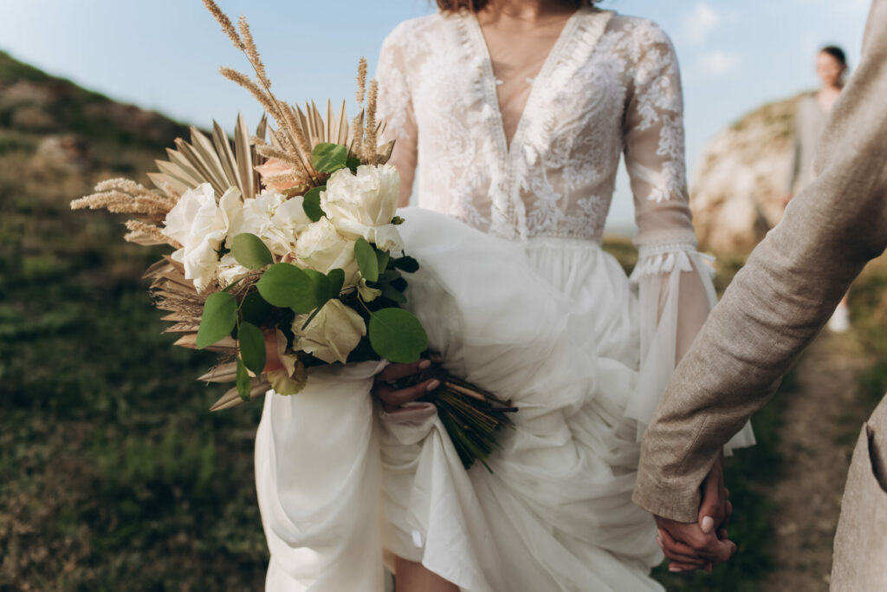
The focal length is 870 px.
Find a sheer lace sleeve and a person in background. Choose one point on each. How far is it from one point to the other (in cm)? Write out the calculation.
Sheer lace sleeve: at (663, 224), depth ≈ 135.8 cm
Person in background: at (812, 136), depth ≈ 422.2 cm
Gap across the image ≈ 159.8 cm
Depth gap = 422.2 - 135.8 = 286.4 cm
Distance = √(gap across the image² + depth gap²) = √(159.8² + 286.4²) = 328.0 cm
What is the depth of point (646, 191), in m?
1.377
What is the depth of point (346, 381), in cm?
111.3
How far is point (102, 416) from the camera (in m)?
2.442
